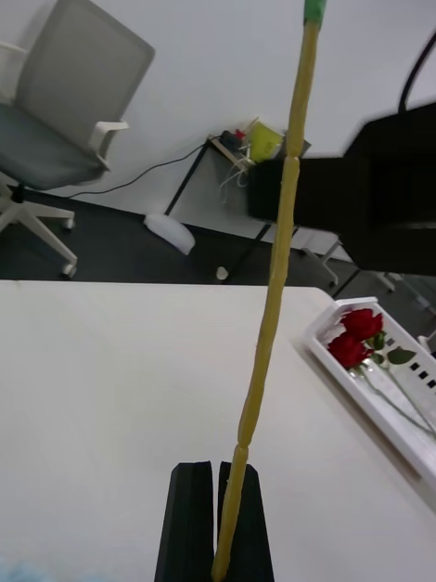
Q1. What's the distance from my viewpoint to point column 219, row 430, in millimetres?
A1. ~463 millimetres

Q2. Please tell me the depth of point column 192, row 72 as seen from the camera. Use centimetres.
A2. ~198.3 centimetres

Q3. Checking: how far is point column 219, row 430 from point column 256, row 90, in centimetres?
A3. ~232.7 centimetres

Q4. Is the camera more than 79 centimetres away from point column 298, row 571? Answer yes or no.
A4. no

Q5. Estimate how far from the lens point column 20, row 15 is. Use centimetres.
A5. ~142.6 centimetres

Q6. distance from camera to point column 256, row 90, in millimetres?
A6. ~2276 millimetres

